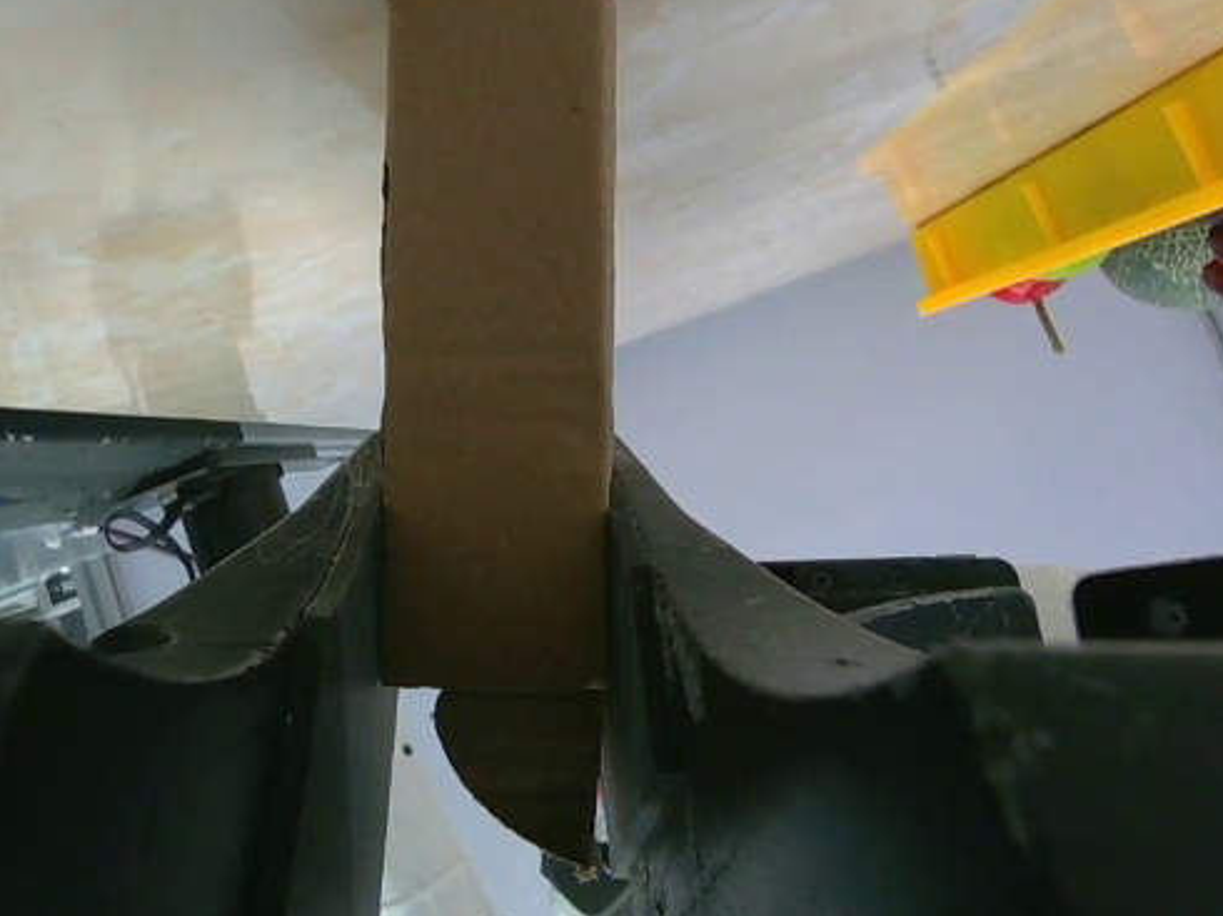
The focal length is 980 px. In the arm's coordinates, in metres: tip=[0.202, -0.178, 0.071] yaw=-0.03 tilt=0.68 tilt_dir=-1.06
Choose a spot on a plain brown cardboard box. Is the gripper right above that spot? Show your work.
Plain brown cardboard box: at (502, 53)
Going straight down, the gripper lands at: (353, 108)
Offset right in the image ~ 0.020 m
Offset up in the image ~ 0.043 m
Image right, in the arm's axes = (cos(yaw), sin(yaw)) = (cos(-0.03), sin(-0.03)) = (1.000, -0.030)
Image up, in the arm's axes = (-sin(yaw), cos(yaw)) = (0.030, 1.000)
Move = offset right * image right + offset up * image up = 0.020 * (1.000, -0.030) + 0.043 * (0.030, 1.000) = (0.021, 0.042) m
Target = tip + move = (0.202, -0.178) + (0.021, 0.042) = (0.223, -0.136) m
Distance to move = sqrt(0.021**2 + 0.042**2) = 0.047 m
Lined up (within 0.02 m)? 0.047 >= 0.02, so no
